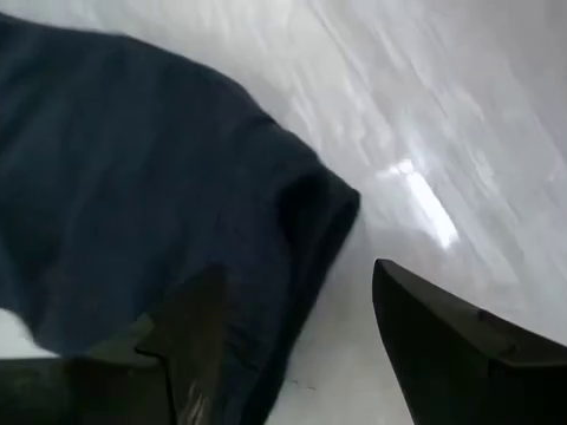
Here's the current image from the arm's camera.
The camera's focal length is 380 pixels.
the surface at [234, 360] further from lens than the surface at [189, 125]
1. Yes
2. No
2.
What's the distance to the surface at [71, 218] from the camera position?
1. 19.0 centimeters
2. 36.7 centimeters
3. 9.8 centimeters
1.
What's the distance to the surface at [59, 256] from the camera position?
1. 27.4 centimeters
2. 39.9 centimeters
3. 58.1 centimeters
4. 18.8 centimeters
4.
